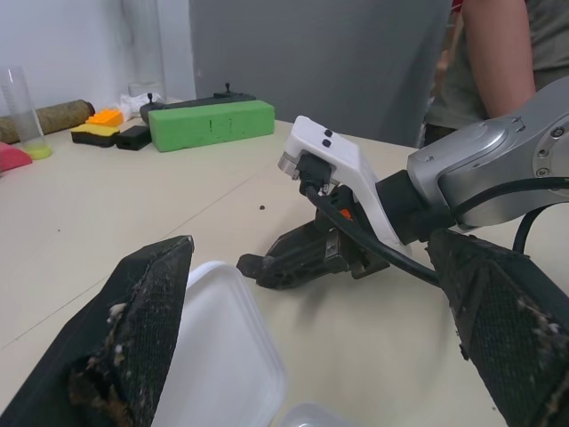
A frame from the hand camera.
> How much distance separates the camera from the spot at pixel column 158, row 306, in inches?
2.9 in
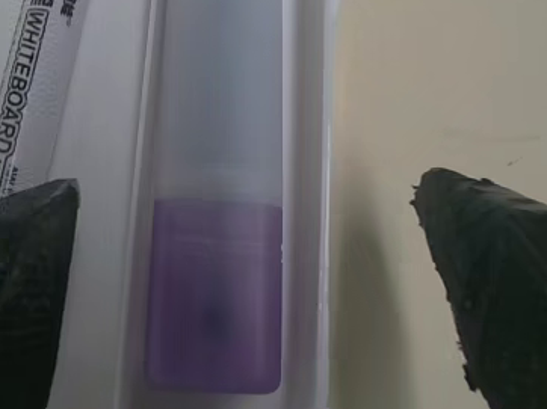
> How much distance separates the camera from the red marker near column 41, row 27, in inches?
4.8 in
